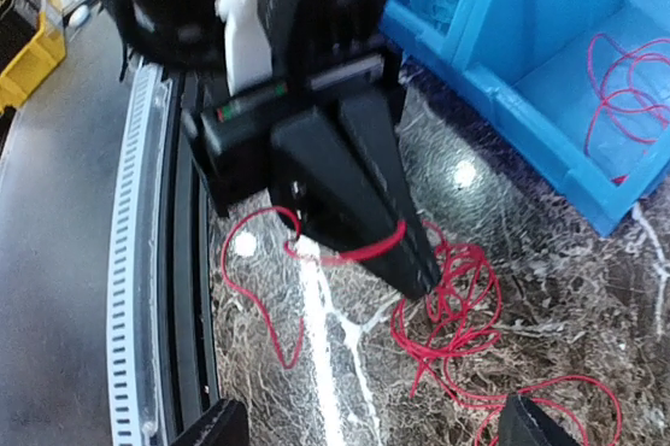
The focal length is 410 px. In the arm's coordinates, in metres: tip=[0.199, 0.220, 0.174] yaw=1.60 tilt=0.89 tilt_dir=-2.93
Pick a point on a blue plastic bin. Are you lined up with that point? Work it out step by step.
Blue plastic bin: pixel (552, 140)
Going straight down, the gripper lands at: (433, 400)
Offset right in the image ≈ 0.085 m
Offset up in the image ≈ 0.142 m
Image right, in the arm's axes = (cos(yaw), sin(yaw)) = (cos(1.60), sin(1.60)) = (-0.029, 1.000)
Image up, in the arm's axes = (-sin(yaw), cos(yaw)) = (-1.000, -0.029)
Move = offset right × image right + offset up × image up = 0.085 × (-0.029, 1.000) + 0.142 × (-1.000, -0.029) = (-0.144, 0.081) m
Target = tip + move = (0.199, 0.220) + (-0.144, 0.081) = (0.055, 0.301) m
Length of the move = √((-0.144)² + 0.081²) = 0.165 m
Lined up (within 0.02 m)? 0.165 ≥ 0.02, so no
